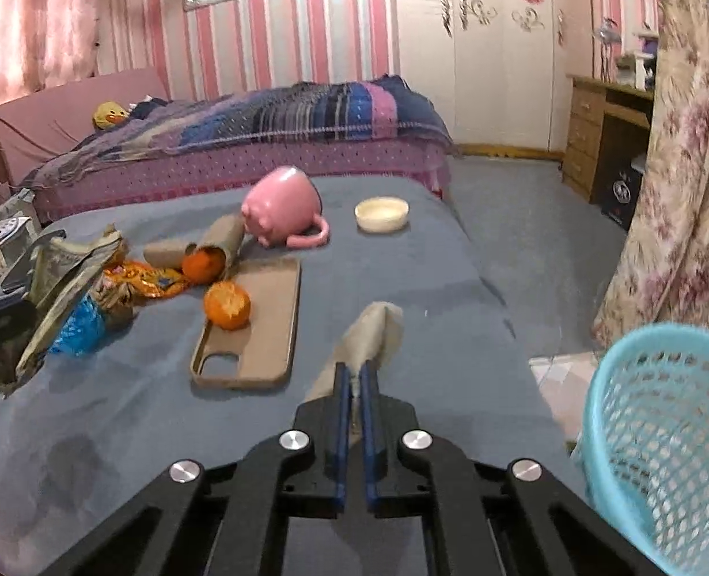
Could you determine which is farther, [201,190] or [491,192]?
[491,192]

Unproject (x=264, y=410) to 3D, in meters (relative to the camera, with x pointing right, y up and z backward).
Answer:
(-0.058, -0.079, -0.214)

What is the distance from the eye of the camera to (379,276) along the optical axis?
1.051 feet

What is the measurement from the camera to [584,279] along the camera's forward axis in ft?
3.709

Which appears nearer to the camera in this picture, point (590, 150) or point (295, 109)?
point (295, 109)

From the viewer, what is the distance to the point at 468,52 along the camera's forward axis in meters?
2.008

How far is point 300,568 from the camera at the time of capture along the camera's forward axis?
13.4 centimetres

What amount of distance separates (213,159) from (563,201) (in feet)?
5.903

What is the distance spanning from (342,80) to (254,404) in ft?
10.259

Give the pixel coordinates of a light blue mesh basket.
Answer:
[692, 459]

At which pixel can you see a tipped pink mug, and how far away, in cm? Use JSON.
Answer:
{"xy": [283, 215], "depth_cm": 36.2}

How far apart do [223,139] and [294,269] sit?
1.073 m

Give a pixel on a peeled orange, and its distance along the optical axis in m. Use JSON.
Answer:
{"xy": [228, 305], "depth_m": 0.262}

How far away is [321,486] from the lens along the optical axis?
68 mm

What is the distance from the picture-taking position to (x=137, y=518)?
0.153 feet

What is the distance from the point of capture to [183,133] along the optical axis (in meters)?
1.207

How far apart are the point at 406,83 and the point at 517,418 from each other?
2491mm

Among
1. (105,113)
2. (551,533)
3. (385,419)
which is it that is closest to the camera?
(551,533)

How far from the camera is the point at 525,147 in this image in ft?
7.770

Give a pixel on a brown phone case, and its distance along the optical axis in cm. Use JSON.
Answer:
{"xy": [260, 327], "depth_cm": 27.4}

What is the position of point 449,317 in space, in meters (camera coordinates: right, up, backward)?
(0.075, -0.023, -0.274)

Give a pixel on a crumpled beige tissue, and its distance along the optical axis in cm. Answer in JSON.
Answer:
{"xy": [372, 333], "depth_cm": 13.8}

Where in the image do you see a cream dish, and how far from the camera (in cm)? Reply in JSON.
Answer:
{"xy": [382, 215], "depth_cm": 40.3}
